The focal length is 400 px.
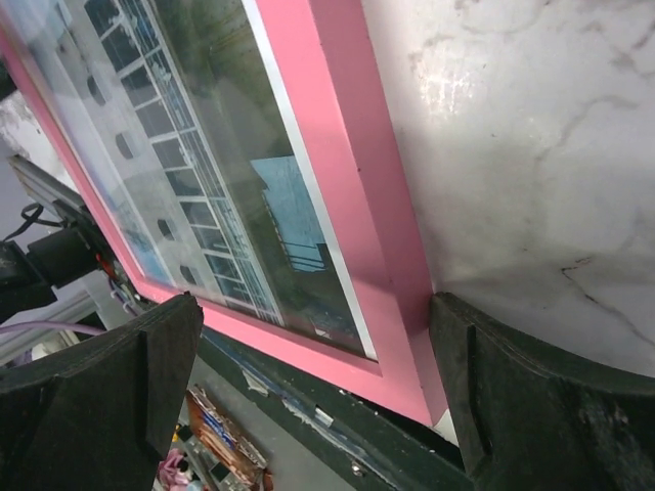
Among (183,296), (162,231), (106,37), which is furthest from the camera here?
(162,231)

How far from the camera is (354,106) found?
115 mm

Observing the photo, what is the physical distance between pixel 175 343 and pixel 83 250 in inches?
17.38

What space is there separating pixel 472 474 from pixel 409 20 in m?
0.12

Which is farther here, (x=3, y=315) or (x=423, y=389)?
(x=3, y=315)

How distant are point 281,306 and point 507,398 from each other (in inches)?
5.71

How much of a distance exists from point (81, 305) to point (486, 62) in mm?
857

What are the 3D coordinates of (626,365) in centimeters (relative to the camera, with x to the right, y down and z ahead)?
(8.5, 3.4, 11.4)

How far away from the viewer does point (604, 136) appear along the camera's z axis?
0.09m

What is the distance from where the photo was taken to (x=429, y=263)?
14.5 cm

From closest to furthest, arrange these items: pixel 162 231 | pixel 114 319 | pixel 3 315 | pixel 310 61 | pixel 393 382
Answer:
pixel 310 61 < pixel 393 382 < pixel 162 231 < pixel 3 315 < pixel 114 319

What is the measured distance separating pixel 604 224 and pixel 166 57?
0.18 metres

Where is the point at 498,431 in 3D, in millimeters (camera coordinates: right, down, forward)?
(37, 41, 88)

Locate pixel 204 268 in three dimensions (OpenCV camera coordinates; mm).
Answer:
(-83, 14, 265)

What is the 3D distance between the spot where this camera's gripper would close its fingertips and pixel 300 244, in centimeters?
3.3

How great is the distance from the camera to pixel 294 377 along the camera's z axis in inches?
11.60

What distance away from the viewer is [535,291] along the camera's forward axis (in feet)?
0.40

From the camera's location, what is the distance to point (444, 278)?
14.4 centimetres

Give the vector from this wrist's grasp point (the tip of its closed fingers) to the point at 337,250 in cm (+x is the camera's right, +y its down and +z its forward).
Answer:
(0.9, -1.9, 0.9)

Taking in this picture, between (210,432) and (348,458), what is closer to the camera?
(348,458)

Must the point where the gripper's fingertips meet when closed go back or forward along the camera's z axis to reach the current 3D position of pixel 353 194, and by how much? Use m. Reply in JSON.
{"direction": "back", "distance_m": 0.023}

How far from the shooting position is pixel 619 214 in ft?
0.31

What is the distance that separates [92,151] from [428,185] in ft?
0.92

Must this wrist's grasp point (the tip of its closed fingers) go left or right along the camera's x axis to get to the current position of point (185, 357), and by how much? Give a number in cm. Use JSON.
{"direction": "left", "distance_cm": 4.1}

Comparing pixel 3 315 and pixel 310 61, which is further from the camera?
pixel 3 315

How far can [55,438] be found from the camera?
7.0 centimetres

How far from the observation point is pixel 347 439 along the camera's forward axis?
0.931 feet
